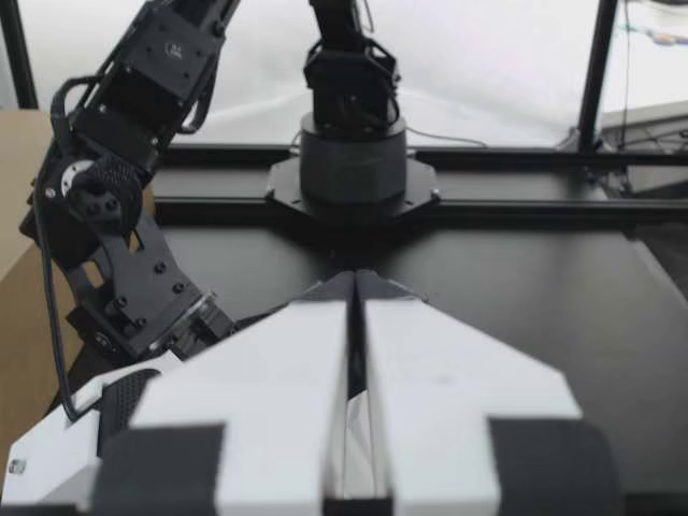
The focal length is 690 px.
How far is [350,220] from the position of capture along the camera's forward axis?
72.2cm

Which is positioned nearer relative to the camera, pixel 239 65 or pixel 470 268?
pixel 470 268

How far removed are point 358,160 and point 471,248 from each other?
0.492 ft

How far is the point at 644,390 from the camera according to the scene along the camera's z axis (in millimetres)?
530

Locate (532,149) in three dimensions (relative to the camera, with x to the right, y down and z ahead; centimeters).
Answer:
(22.1, -13.9, 90.8)

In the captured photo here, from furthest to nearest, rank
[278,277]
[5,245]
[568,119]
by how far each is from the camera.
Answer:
1. [568,119]
2. [278,277]
3. [5,245]

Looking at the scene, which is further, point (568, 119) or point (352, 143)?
point (568, 119)

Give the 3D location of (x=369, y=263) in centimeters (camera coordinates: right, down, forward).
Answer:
(0.4, 0.9, 68.6)

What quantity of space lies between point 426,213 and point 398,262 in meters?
0.103

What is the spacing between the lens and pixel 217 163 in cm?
89.9

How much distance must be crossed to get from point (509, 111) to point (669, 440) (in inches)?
24.31

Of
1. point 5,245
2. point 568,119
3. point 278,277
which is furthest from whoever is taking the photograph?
point 568,119

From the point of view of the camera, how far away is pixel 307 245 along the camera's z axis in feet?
2.355

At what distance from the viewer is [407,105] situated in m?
1.066

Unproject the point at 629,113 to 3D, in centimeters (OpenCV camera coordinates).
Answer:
(41.9, -22.5, 108.8)

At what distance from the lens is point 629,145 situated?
95.6 centimetres

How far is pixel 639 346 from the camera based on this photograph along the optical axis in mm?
578

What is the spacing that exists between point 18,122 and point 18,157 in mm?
97

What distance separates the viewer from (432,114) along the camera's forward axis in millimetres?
1048

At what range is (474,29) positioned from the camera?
0.952 meters

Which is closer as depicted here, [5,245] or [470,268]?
[5,245]

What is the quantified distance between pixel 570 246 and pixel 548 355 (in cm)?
19.1

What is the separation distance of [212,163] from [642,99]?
703 millimetres
